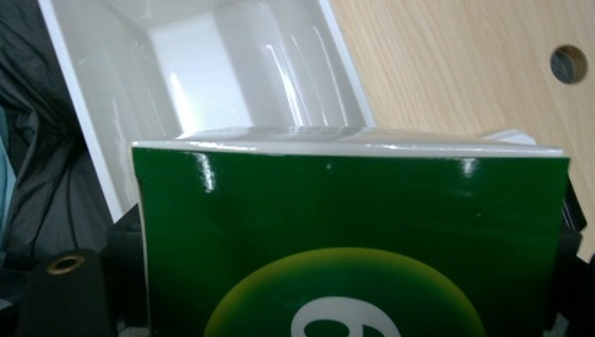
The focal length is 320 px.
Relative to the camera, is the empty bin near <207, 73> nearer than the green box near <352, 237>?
no

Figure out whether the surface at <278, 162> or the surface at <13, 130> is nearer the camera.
the surface at <278, 162>

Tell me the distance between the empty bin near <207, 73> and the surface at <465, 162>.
31.9 centimeters

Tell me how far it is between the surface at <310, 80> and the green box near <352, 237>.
30.2 centimeters

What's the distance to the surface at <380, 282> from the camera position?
6.6 centimeters

